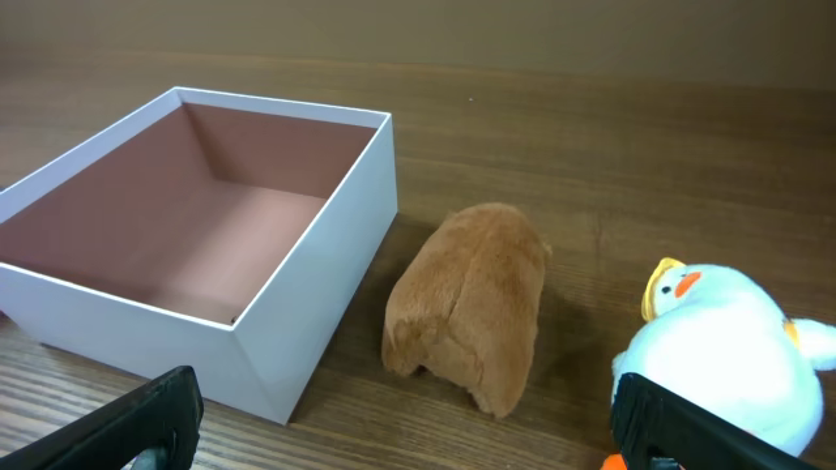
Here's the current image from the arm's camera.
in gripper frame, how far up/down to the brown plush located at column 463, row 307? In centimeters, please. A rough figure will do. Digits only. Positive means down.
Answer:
4
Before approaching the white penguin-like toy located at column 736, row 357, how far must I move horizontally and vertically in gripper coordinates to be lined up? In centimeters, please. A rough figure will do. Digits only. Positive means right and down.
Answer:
(13, 4)
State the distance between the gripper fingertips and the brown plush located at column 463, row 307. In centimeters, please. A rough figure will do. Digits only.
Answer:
10
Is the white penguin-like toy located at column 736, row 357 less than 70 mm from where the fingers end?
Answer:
No.
